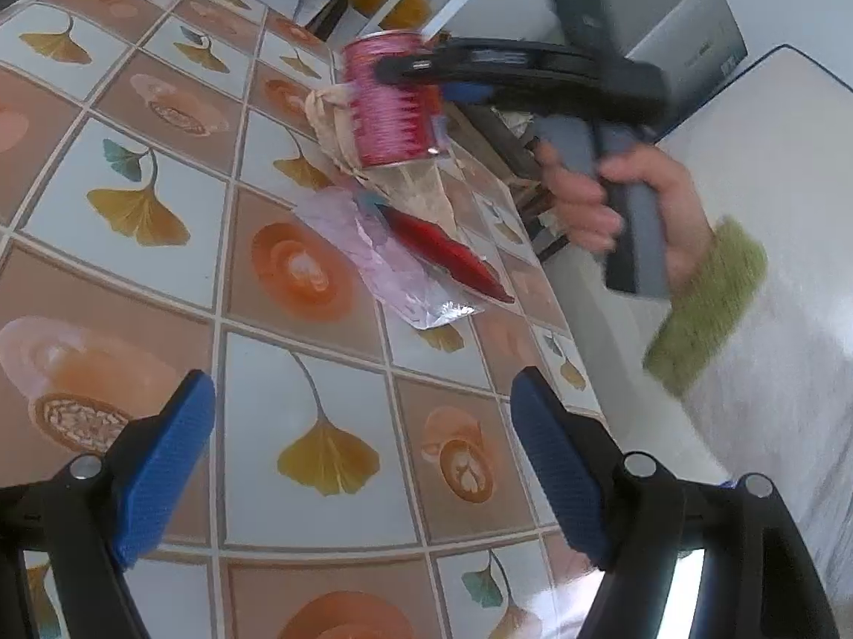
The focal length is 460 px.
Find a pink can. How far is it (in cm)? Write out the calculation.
Position in the image: (397, 122)
Endpoints: (350, 104), (437, 89)
Span in pixels = sqrt((437 - 350)^2 + (104 - 89)^2) = 88 px
Actual span ≈ 5.7 cm
Depth = focal length * actual span / span in pixels = 460 * 5.7 / 88 = 29.8 cm
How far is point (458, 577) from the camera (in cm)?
17.3
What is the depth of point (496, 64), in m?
0.22
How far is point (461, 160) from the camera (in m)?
0.60
